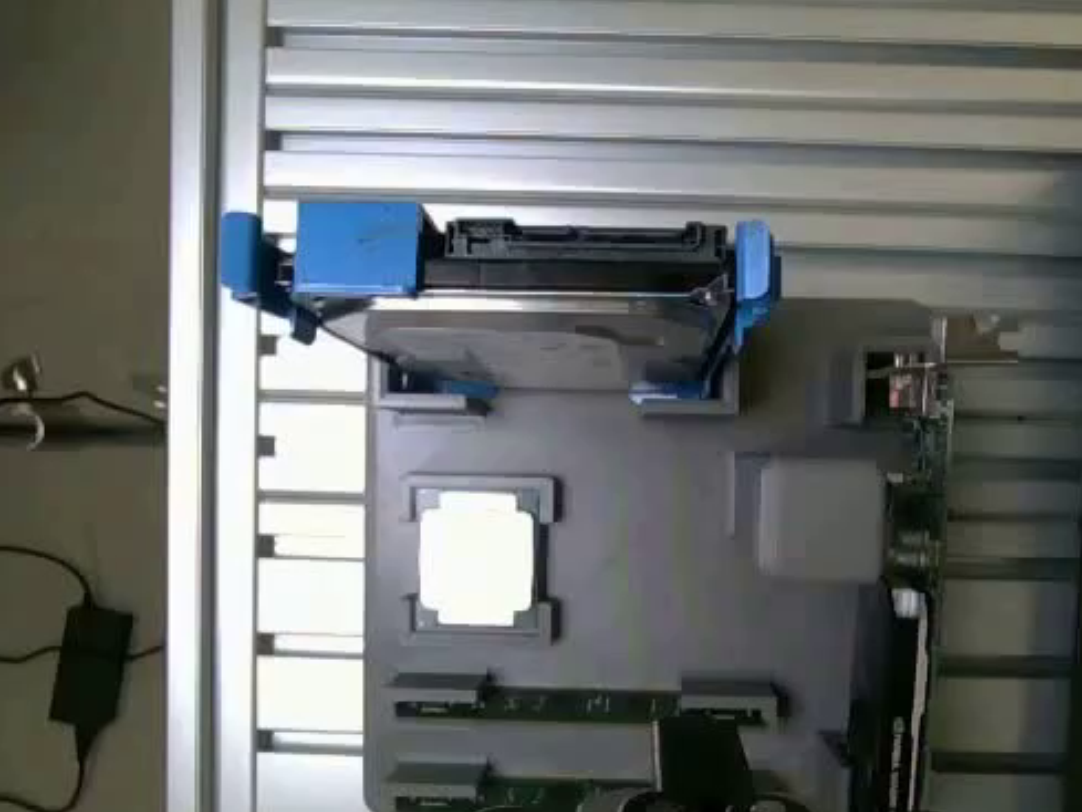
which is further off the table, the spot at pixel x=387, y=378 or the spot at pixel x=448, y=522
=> The spot at pixel x=387, y=378.
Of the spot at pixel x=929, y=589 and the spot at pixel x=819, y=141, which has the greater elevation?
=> The spot at pixel x=929, y=589.
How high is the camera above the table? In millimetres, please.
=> 345 mm.
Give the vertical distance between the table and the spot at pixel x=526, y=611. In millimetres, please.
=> 20 mm.
